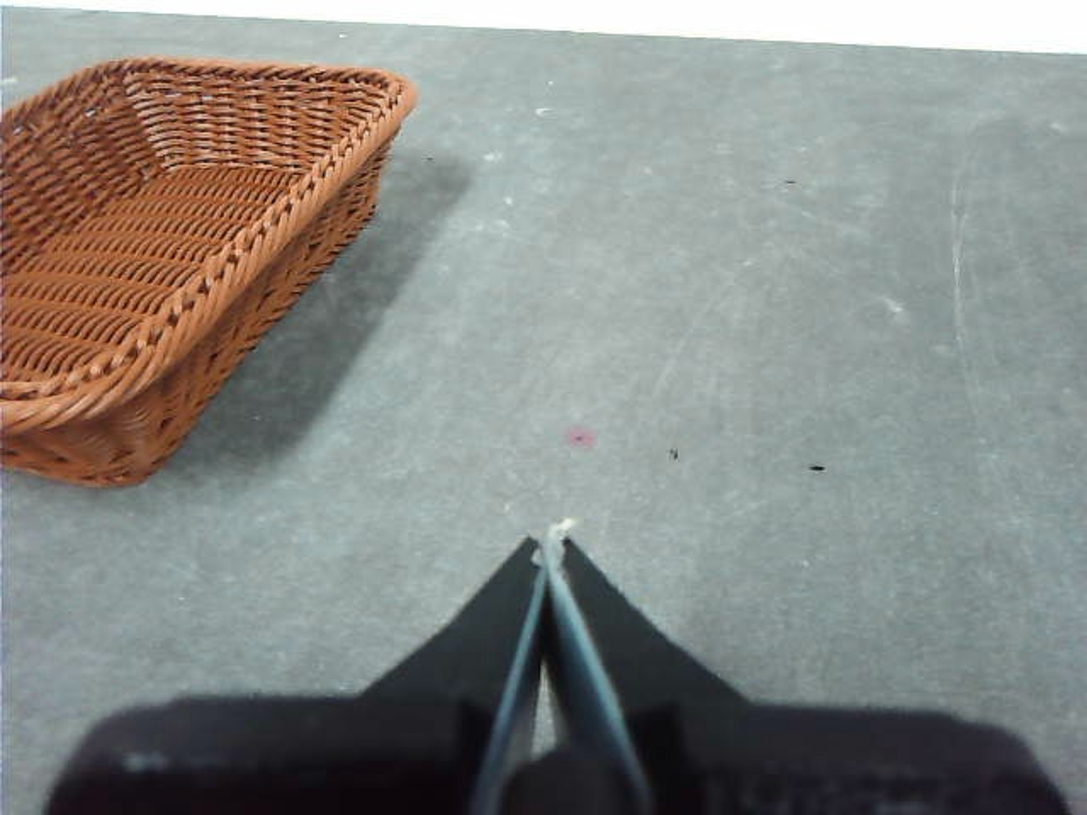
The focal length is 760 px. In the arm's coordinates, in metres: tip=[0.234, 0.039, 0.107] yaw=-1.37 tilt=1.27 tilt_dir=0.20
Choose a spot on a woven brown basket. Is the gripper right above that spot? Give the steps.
Woven brown basket: at (182, 194)
Going straight down, the gripper lands at: (549, 813)
Error right in the image ≈ -0.208 m
Error up in the image ≈ 0.322 m
Image right, in the arm's axes = (cos(yaw), sin(yaw)) = (cos(-1.37), sin(-1.37)) = (0.199, -0.980)
Image up, in the arm's axes = (-sin(yaw), cos(yaw)) = (0.980, 0.199)
Move = error right * image right + error up * image up = -0.208 * (0.199, -0.980) + 0.322 * (0.980, 0.199) = (0.274, 0.268) m
New position = tip + move = (0.234, 0.039) + (0.274, 0.268) = (0.508, 0.307) m
Length of the move = sqrt(0.274^2 + 0.268^2) = 0.383 m
Lined up (within 0.02 m)? 0.383 >= 0.02, so no
